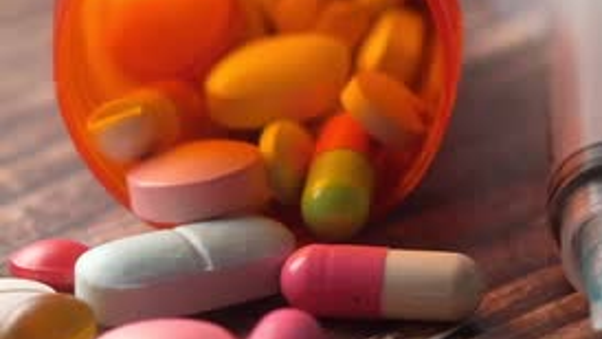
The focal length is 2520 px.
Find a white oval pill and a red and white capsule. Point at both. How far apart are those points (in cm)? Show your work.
White oval pill: at (183, 269), depth ≈ 22.5 cm
Red and white capsule: at (381, 282), depth ≈ 22.4 cm
Offset across the image ≈ 1.8 cm
Depth offset = 22.5 − 22.4 = 0.1 cm
Distance = √(offset across the image² + depth offset²) = √(1.8² + 0.1²) = 1.8 cm
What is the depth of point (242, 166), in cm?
23.2
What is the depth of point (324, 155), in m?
0.238
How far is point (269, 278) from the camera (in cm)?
22.8
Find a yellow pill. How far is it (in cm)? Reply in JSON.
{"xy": [277, 80], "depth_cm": 24.1}
